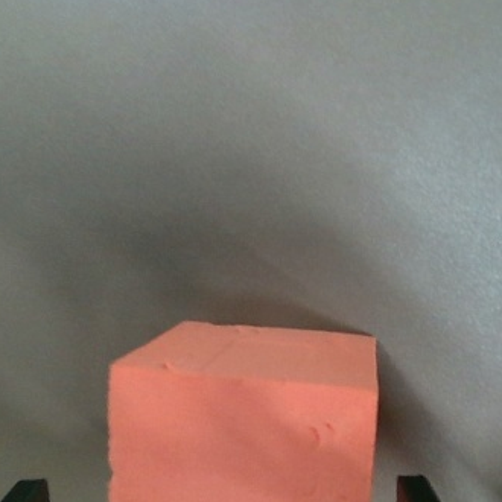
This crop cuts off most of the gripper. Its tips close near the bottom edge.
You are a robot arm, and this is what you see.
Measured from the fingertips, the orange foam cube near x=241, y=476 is 4 centimeters away.
